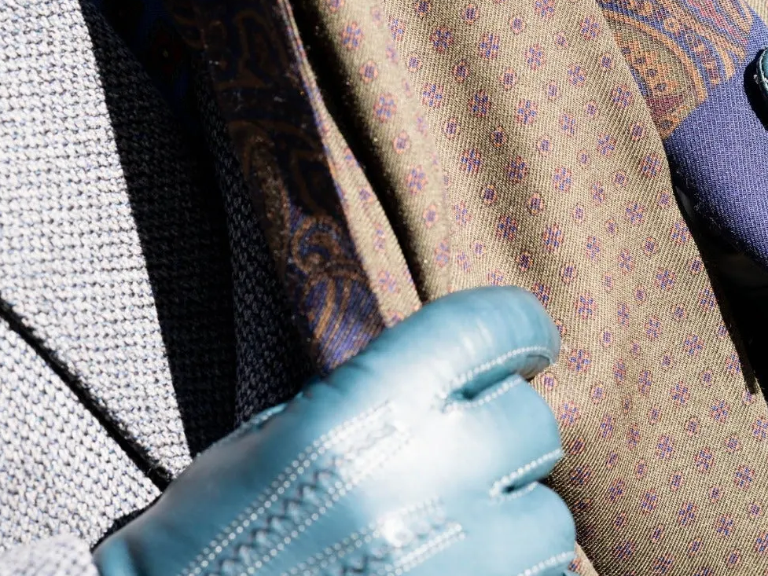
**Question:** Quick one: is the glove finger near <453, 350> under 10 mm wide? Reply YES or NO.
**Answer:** NO

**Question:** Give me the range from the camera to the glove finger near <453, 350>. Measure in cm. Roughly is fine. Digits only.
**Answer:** 48

